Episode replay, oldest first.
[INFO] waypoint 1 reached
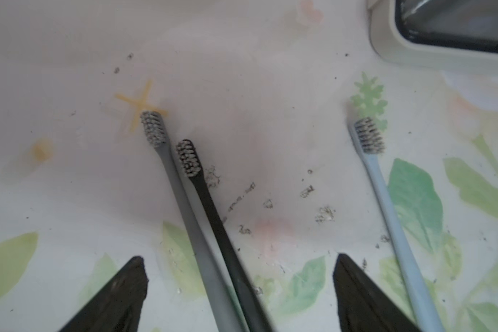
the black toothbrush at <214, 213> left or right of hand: Left
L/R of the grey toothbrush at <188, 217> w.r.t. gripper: Left
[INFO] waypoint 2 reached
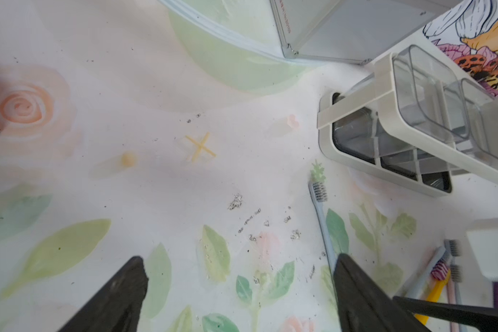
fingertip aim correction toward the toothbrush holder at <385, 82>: Right 13.3 centimetres; up 2.7 centimetres
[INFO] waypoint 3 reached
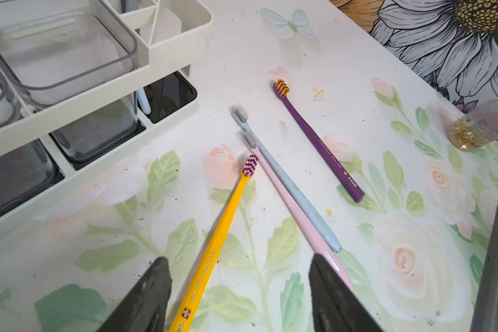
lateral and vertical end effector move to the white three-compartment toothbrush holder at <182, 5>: Left 5.5 centimetres; up 8.6 centimetres
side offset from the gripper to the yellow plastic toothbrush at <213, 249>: Left 2.5 centimetres
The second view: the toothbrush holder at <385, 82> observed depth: 22.5 centimetres
